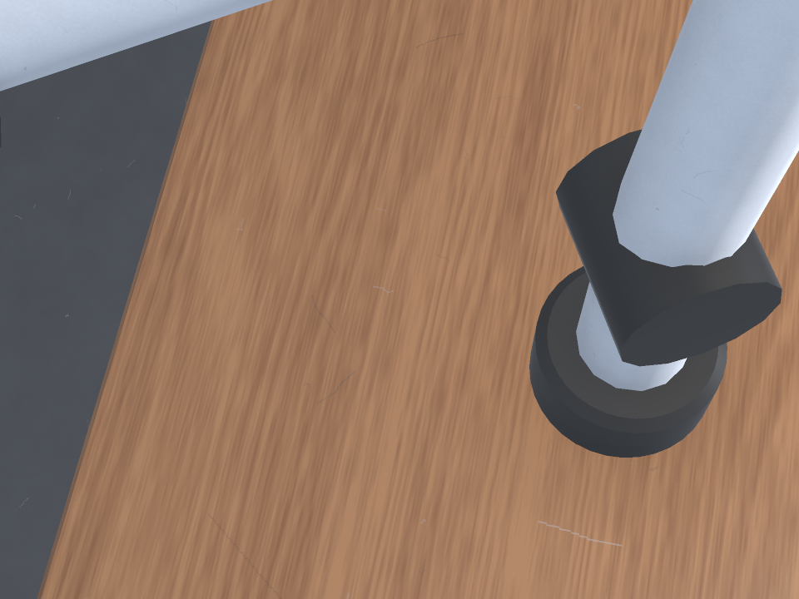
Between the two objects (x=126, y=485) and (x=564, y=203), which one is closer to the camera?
(x=564, y=203)

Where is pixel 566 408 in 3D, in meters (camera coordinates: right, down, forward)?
(0.060, 0.039, 0.521)

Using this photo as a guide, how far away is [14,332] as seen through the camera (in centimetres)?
151.9

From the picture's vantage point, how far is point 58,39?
304mm

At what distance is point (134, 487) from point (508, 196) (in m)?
0.189

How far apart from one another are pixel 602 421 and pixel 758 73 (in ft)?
0.652

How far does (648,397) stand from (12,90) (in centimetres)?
127.9

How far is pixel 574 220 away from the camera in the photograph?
45.7 cm

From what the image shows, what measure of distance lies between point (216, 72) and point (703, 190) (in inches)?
11.23

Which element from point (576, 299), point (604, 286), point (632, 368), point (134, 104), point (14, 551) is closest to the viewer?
point (604, 286)

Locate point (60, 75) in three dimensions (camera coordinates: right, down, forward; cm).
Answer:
(-38.9, -25.7, 165.5)

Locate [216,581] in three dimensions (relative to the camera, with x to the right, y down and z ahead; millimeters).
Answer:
(-66, 102, 523)

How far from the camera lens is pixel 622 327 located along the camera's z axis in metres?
0.439

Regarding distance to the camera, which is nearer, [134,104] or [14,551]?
[14,551]

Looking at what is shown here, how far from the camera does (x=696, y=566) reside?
1.723 ft

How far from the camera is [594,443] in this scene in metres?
0.531

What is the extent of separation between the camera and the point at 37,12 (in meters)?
0.299

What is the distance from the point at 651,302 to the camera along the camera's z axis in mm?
429

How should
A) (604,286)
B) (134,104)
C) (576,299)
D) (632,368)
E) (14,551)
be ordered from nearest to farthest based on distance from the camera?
(604,286)
(632,368)
(576,299)
(14,551)
(134,104)

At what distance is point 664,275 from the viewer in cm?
42.8

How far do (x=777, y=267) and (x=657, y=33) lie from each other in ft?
0.391

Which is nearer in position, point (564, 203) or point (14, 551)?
point (564, 203)

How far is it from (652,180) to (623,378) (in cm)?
12.3
